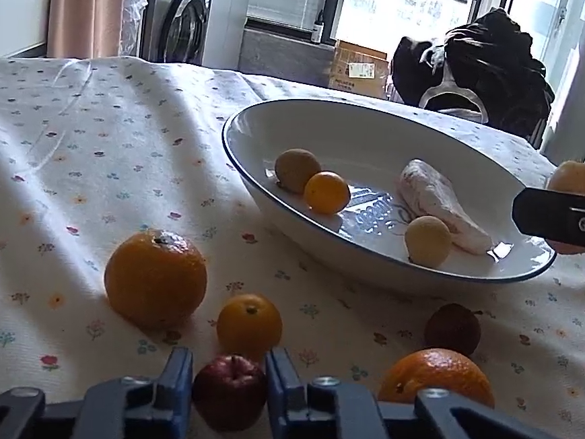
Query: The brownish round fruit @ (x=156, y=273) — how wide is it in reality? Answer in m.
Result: 0.038
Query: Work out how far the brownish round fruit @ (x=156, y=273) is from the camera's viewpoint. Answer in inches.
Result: 7.2
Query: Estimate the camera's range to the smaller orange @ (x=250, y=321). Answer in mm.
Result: 180
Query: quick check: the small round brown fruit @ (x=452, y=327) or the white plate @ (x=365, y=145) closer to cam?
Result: small round brown fruit
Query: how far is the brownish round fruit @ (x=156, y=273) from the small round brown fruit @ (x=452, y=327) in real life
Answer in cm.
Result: 12.8
